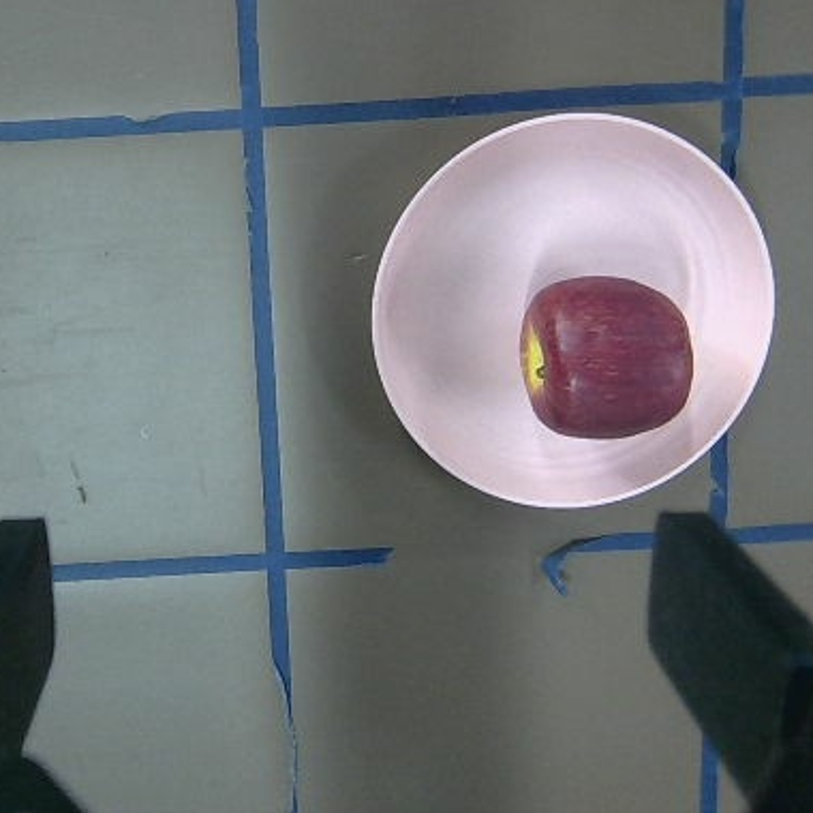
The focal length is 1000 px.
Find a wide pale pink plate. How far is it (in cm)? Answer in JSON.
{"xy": [473, 411], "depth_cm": 51.7}
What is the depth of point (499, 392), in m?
0.52
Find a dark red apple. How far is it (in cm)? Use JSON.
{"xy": [606, 356], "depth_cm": 44.1}
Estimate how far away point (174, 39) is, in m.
0.49
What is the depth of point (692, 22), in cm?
49.2
